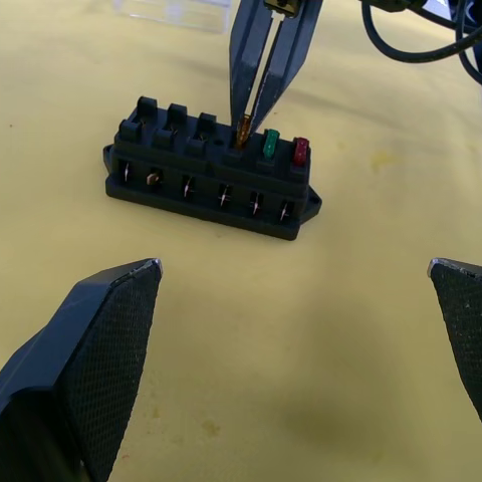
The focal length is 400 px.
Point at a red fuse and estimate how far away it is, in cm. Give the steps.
Location: (301, 143)
Edges: (298, 166), (303, 137)
Apparent size = sqrt((303 - 298)**2 + (166 - 137)**2) = 29 px
Real size ~ 1.4 cm
Depth = focal length * real size / apparent size = 400 * 1.4 / 29 = 19.3 cm
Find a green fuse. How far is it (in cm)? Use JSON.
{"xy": [272, 135], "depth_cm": 18.4}
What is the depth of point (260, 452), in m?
0.128
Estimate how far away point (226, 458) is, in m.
0.125
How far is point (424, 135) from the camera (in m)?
0.283
